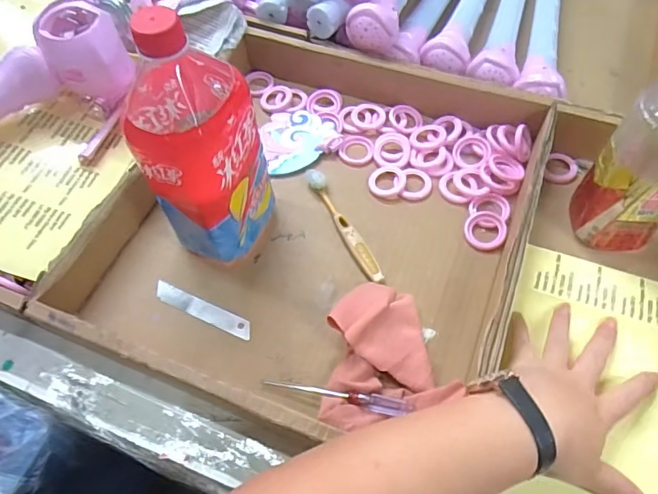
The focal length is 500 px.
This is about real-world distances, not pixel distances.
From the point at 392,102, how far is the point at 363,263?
0.674 feet

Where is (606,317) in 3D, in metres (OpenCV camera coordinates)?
(0.230, 0.059, 0.419)

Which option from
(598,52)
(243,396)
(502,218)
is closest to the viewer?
(243,396)

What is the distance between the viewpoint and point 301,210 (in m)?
0.49

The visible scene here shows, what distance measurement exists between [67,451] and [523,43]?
60.0 centimetres

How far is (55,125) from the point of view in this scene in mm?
511

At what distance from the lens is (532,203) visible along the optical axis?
426 millimetres

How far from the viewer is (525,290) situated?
1.421 ft

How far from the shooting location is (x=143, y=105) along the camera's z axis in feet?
1.24

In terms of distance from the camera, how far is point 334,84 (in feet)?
1.85

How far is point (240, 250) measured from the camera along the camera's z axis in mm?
447

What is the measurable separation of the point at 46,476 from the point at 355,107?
0.44 meters

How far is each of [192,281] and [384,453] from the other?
254 mm

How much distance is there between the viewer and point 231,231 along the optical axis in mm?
418

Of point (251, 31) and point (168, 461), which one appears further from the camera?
point (251, 31)

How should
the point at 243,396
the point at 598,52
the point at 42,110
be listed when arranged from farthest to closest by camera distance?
the point at 598,52 → the point at 42,110 → the point at 243,396

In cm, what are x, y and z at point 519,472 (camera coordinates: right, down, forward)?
(10.8, 12.8, 28.6)

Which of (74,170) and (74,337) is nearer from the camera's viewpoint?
(74,337)

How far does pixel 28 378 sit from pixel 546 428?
399mm

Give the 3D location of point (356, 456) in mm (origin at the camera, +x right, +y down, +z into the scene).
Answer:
(15, 115, 277)

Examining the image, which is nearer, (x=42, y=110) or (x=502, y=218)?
(x=502, y=218)

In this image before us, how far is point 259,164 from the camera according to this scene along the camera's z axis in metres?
0.42

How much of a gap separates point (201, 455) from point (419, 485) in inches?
7.30
